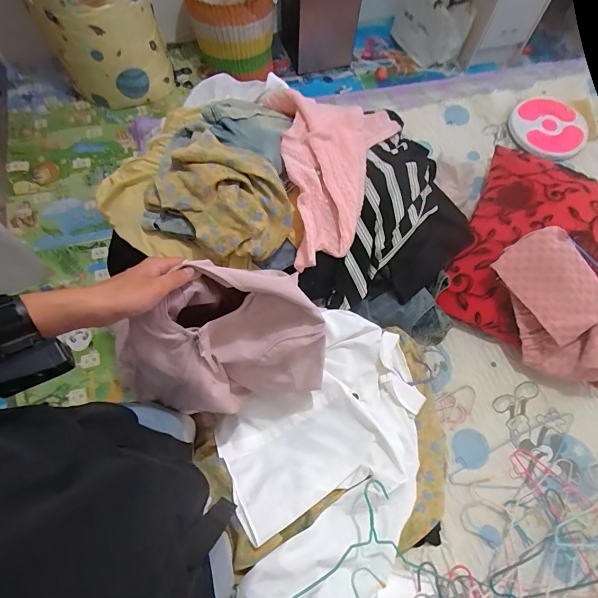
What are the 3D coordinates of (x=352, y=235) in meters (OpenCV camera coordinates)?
(0.116, -0.135, 0.807)

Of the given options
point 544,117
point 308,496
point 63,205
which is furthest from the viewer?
point 63,205

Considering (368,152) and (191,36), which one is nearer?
(368,152)

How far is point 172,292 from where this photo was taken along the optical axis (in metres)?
0.445

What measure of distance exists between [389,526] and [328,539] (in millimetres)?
124

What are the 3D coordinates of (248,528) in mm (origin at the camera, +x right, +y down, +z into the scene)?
(-90, 418, 645)

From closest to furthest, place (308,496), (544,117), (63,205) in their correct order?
(308,496) → (544,117) → (63,205)

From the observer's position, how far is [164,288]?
1.384 feet

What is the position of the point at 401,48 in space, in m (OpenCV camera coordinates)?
(0.534, -1.282, 1.984)

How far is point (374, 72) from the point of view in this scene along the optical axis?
1916mm

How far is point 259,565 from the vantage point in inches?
26.27

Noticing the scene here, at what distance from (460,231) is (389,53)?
1526 millimetres

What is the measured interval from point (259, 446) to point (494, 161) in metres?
1.062

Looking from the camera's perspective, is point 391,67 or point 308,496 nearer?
point 308,496

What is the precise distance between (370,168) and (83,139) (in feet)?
5.029

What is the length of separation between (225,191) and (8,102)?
2.000 m

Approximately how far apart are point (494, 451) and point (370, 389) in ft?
1.165

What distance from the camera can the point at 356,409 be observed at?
0.769m

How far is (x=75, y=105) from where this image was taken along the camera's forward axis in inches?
74.77

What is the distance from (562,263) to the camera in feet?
2.755

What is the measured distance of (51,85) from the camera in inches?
75.51

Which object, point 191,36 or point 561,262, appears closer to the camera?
point 561,262

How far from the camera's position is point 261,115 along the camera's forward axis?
2.749 ft
